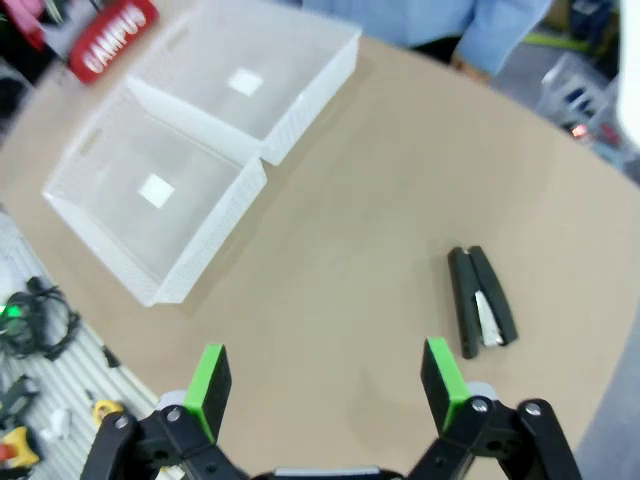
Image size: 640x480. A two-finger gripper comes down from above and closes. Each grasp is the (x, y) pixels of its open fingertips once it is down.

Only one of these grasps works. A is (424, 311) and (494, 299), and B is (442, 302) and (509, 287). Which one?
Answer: B

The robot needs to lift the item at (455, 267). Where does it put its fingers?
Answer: [[445, 308], [505, 289]]

